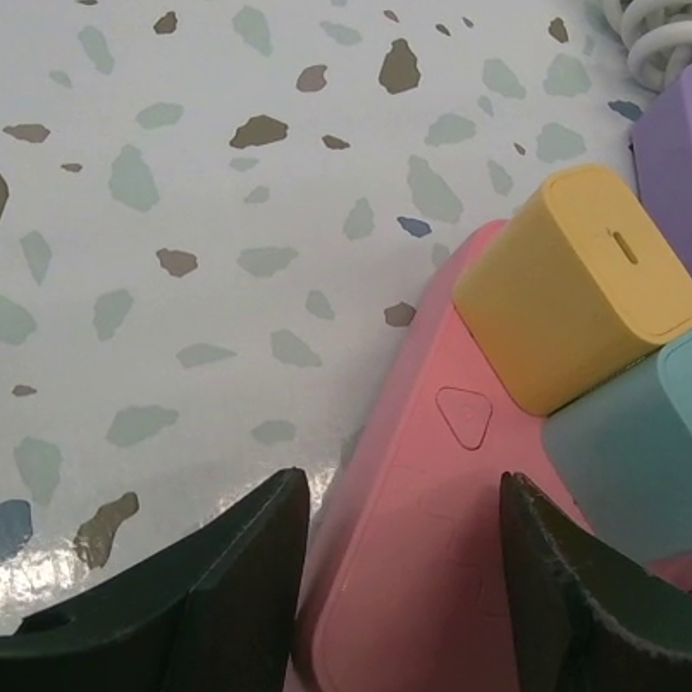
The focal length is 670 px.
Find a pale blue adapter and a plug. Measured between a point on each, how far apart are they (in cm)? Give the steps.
Pale blue adapter: pixel (679, 460), depth ≈ 13.3 cm
Plug: pixel (579, 291), depth ≈ 13.8 cm
Offset in the image plane ≈ 3.9 cm
Depth offset = 13.8 - 13.3 = 0.5 cm
Total distance = √(offset in the image plane² + depth offset²) = √(3.9² + 0.5²) = 3.9 cm
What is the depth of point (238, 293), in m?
0.191
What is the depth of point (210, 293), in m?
0.189
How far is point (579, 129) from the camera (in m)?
0.250
